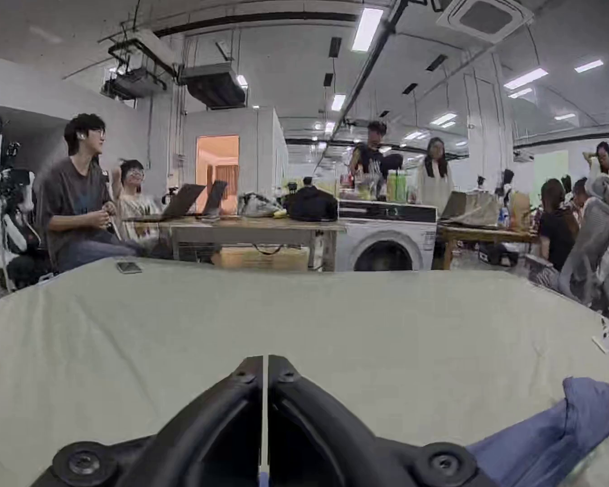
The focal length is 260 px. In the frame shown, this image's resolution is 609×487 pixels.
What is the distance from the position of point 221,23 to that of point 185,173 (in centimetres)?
382.1

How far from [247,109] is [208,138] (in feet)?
4.093

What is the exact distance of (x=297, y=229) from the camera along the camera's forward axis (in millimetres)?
1112

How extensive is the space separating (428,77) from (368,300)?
29.638 ft

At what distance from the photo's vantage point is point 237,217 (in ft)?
4.178

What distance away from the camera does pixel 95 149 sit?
1008 millimetres

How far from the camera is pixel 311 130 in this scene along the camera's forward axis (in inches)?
308.17

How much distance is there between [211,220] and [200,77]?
472.5cm

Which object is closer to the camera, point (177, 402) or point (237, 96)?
point (177, 402)

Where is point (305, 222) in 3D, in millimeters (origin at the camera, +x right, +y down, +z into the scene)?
(4, -104, 1245)

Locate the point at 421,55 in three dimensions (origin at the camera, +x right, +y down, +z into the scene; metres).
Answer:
(3.517, -5.197, 5.572)

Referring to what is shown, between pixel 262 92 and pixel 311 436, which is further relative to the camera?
pixel 262 92

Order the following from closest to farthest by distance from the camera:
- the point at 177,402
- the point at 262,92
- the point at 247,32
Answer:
the point at 177,402 → the point at 247,32 → the point at 262,92

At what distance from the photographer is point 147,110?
15.721 feet

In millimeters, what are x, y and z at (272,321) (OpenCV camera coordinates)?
(-69, 176, 556)

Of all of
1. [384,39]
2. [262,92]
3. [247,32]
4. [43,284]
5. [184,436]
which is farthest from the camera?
[262,92]

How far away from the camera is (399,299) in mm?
741

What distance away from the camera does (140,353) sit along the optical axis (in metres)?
0.359

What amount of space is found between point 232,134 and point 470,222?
19.031 ft

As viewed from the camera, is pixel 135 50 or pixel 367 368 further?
pixel 135 50

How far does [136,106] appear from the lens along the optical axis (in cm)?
466.8

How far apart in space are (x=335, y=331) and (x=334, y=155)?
8218mm

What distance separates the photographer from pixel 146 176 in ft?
16.678
